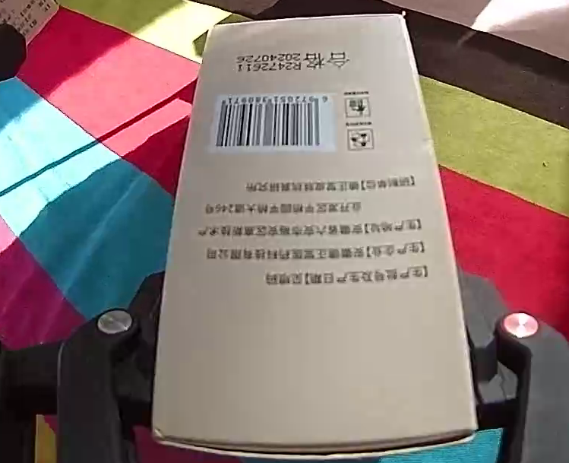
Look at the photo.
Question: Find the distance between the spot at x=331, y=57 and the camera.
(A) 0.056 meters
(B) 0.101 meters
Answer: B

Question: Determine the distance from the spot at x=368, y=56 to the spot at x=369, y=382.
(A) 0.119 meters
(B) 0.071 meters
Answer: B

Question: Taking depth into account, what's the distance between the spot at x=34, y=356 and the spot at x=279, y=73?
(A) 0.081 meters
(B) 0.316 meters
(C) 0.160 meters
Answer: A

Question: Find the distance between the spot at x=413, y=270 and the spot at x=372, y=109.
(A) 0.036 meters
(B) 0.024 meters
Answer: A

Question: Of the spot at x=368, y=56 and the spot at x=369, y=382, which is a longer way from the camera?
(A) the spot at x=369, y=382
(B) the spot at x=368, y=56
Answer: B

